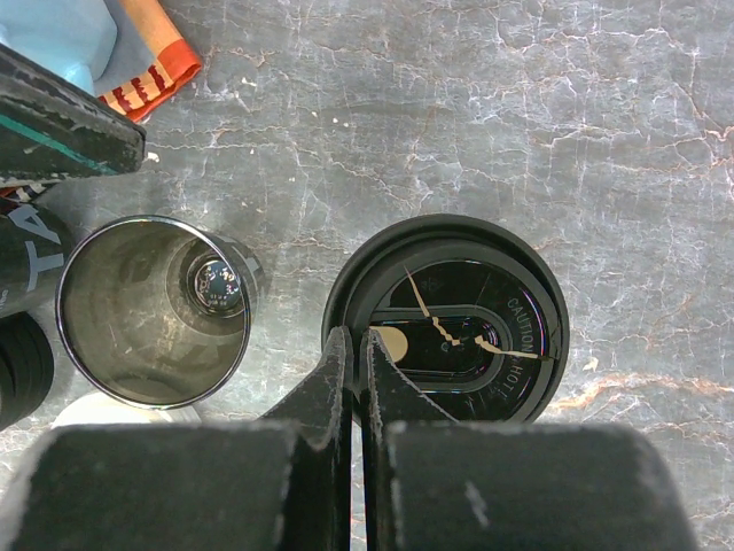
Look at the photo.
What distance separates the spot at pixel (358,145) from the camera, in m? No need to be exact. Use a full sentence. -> From where the picture was taken, the spot at pixel (358,145) is about 0.28 m away.
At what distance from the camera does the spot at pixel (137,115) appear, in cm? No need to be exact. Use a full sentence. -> The distance between the lens and the spot at pixel (137,115) is 28 cm.
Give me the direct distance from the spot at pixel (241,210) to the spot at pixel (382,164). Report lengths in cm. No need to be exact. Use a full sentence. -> The spot at pixel (241,210) and the spot at pixel (382,164) are 9 cm apart.
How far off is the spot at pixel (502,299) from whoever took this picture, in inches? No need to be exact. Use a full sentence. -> Measured from the camera, the spot at pixel (502,299) is 6 in away.
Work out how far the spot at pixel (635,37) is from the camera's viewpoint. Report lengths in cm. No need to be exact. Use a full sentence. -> Seen from the camera, the spot at pixel (635,37) lies at a depth of 27 cm.
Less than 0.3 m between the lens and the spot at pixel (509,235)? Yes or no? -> yes
